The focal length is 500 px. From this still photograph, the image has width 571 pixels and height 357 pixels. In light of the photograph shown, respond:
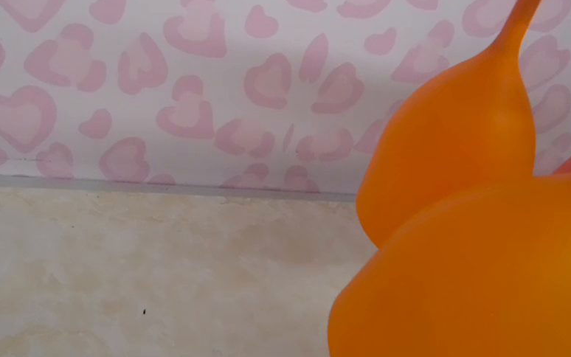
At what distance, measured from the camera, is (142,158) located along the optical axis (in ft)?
1.816

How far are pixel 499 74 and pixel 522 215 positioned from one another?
105 millimetres

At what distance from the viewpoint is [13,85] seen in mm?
455

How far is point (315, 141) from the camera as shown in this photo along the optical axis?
62.6 cm

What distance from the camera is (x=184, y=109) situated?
1.765 feet

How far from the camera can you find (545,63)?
2.215 feet

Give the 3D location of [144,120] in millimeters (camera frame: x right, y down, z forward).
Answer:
(-160, -60, 529)

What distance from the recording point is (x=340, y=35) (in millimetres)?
554

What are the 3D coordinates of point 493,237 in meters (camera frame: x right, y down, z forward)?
(0.065, 0.017, 0.176)

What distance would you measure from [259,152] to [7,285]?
0.315 metres

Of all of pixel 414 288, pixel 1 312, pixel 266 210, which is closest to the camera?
pixel 414 288

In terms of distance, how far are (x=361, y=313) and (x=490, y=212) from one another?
6.0 centimetres

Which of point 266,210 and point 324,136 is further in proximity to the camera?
point 324,136

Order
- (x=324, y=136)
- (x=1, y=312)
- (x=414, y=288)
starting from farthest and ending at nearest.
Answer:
1. (x=324, y=136)
2. (x=1, y=312)
3. (x=414, y=288)

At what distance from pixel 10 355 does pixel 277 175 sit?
0.368 meters

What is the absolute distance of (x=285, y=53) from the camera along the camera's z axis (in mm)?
542

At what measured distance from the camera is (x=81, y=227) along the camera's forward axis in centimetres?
46.6

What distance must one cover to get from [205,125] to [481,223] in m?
0.417

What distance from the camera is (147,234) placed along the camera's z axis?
1.608 ft

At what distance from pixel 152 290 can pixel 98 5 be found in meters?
0.256

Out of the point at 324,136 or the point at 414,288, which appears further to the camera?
the point at 324,136

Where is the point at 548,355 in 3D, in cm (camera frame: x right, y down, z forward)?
(7.9, 5.1, 17.2)
